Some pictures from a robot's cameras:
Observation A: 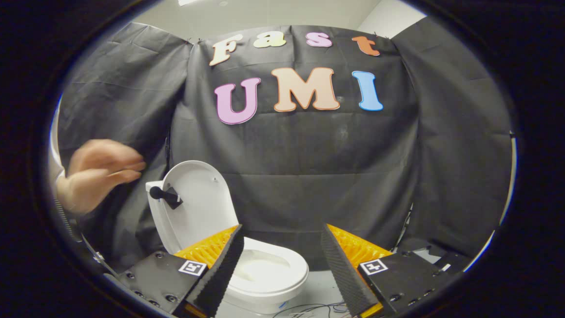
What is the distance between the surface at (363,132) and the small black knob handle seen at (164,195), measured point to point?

91.8 cm

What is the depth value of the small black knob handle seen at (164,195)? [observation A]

38.9 cm

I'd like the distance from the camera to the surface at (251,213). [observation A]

85.8 cm

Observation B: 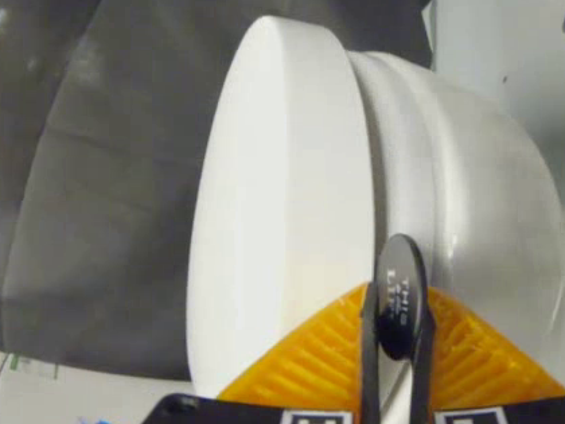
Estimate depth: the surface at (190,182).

75.5 cm

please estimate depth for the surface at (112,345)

69.1 cm

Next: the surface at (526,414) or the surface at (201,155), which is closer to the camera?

the surface at (526,414)

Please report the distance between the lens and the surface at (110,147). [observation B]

69.9 cm

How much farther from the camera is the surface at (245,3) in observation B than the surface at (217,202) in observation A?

14.1 cm

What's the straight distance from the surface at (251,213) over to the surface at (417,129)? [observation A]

115.9 cm

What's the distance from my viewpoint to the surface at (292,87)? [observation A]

77.0 cm

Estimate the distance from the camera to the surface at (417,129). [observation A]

69.1 cm

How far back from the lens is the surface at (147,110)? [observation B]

72.2 cm

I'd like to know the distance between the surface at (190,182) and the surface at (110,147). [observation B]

15.4 cm

